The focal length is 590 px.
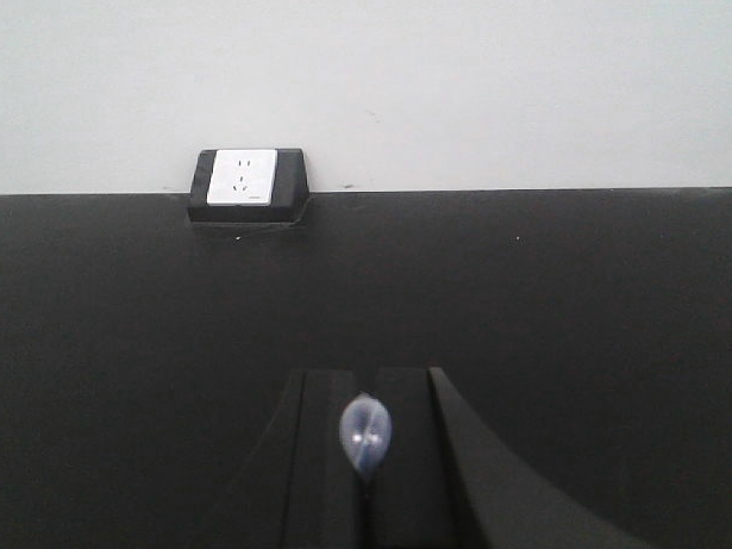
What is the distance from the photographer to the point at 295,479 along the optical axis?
8.8 centimetres

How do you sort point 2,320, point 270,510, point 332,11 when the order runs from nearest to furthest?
point 270,510 < point 2,320 < point 332,11

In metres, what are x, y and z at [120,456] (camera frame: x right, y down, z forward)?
(-0.191, 0.142, 0.467)

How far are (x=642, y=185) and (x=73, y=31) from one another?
2.509ft

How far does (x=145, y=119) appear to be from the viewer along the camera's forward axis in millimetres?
810

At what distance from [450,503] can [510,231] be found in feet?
2.126

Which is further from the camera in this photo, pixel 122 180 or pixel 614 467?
pixel 122 180

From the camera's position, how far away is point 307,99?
76.7 cm

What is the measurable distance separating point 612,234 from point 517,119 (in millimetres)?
188

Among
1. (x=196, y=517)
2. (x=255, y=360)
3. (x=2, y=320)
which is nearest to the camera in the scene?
(x=196, y=517)

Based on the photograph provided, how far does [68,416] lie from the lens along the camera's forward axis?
1.667ft

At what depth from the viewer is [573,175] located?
779 mm

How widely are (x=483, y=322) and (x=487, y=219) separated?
0.207 metres

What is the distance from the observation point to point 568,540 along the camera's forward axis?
0.068 meters

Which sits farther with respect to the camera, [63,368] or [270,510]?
[63,368]

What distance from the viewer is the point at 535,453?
437mm

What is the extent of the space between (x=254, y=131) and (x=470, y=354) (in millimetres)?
453

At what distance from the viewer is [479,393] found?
19.35 inches

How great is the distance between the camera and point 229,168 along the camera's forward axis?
79.5cm

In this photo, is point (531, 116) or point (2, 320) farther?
point (531, 116)

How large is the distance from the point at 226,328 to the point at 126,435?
0.468 feet

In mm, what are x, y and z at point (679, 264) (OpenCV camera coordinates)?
(328, -10, 621)

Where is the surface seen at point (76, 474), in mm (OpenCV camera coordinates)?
(-220, 152, 456)
